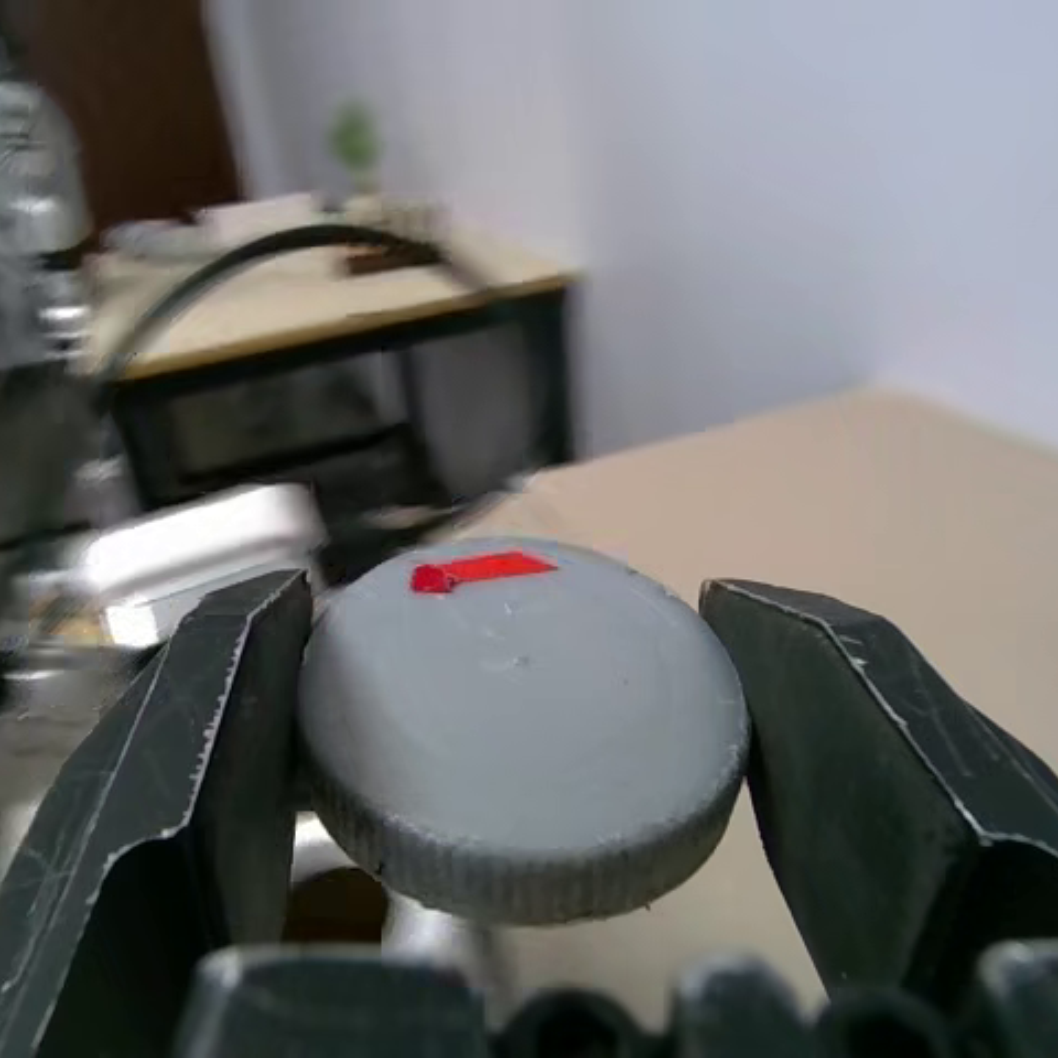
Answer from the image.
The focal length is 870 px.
The width of the grey lid is 1.7 in.
The camera depth at the grey lid is 3.2 in.
